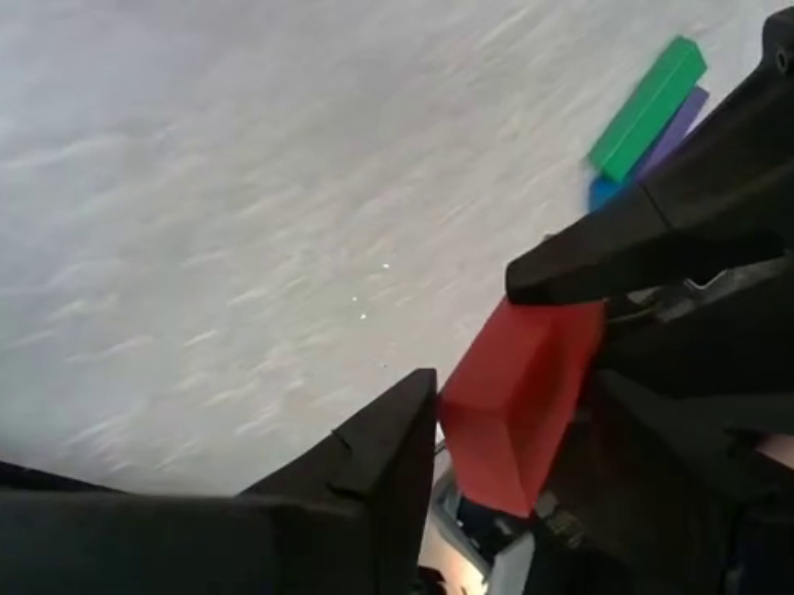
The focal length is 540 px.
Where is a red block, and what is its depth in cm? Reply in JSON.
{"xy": [513, 387], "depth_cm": 9.6}
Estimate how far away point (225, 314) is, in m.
0.28
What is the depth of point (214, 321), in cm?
27.3
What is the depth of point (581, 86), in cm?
31.4
